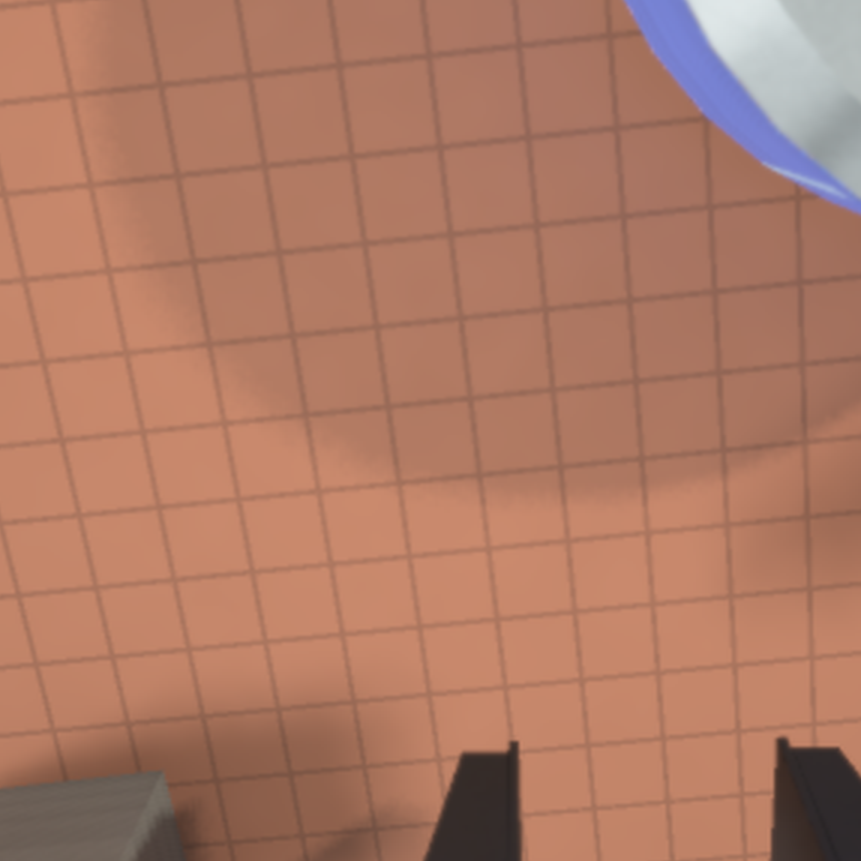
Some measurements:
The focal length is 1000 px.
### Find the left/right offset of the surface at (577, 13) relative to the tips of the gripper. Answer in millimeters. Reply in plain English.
6 mm to the left to line up with the surface at (577, 13).

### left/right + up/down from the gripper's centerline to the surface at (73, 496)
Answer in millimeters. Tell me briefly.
Shift it 60 mm to the left and 18 mm up.

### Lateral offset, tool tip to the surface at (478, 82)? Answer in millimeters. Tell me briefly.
Maybe 15 mm to the left.

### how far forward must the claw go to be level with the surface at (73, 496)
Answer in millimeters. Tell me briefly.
Something like 26 mm.

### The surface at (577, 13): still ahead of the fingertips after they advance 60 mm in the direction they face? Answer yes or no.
no

